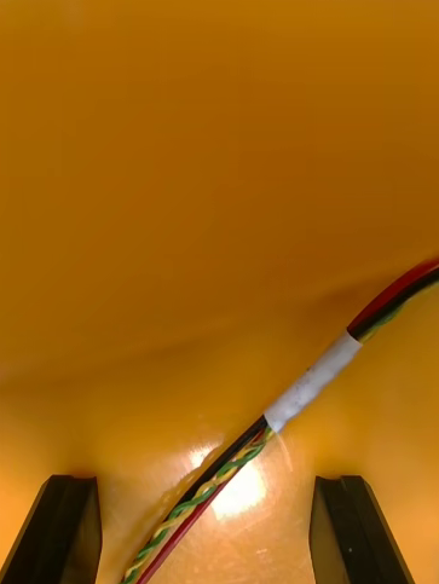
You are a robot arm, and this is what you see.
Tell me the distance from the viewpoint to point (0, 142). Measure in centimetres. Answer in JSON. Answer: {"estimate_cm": 8.2}
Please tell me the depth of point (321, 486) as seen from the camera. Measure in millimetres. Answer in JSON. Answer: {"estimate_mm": 99}
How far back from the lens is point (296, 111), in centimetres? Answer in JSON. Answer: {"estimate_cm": 7.9}
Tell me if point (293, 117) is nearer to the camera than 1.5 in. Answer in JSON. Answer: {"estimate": false}
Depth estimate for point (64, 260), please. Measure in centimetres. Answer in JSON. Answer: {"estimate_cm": 8.9}
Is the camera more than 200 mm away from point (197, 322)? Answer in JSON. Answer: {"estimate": false}
